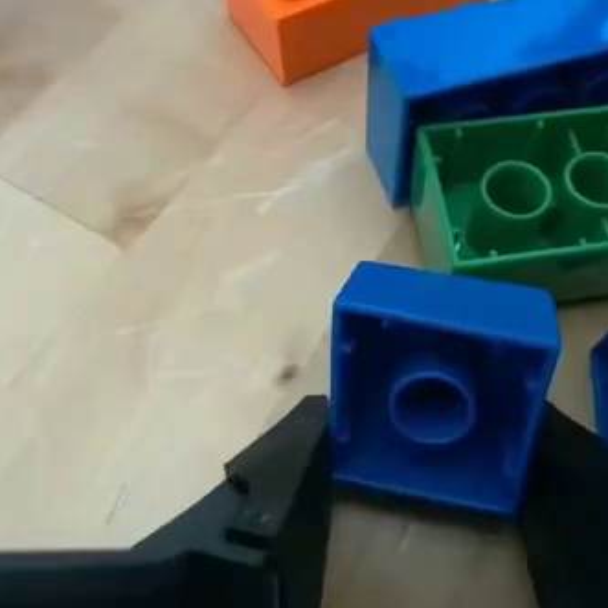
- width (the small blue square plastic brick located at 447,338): 0.031 meters
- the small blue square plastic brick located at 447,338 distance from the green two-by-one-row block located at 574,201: 0.041 meters
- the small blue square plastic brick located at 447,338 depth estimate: 0.091 meters
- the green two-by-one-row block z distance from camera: 0.109 meters
